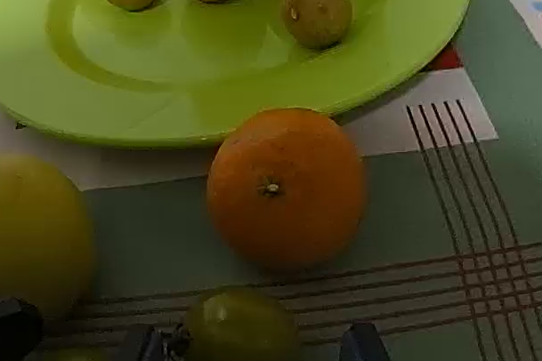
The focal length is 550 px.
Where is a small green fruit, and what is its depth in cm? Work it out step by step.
Pixel: (240, 348)
Edges: (185, 345), (303, 352)
Size in the image = sqrt((303 - 185)**2 + (352 - 345)**2) = 118 px
Physical size ~ 2.7 cm
Depth = focal length * physical size / size in the image = 550 * 2.7 / 118 = 12.6 cm
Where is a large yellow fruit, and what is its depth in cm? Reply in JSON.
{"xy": [6, 232], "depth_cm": 12.3}
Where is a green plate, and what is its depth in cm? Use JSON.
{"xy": [153, 94], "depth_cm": 18.7}
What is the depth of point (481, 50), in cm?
20.0
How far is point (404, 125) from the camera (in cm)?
18.1
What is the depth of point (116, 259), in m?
0.16
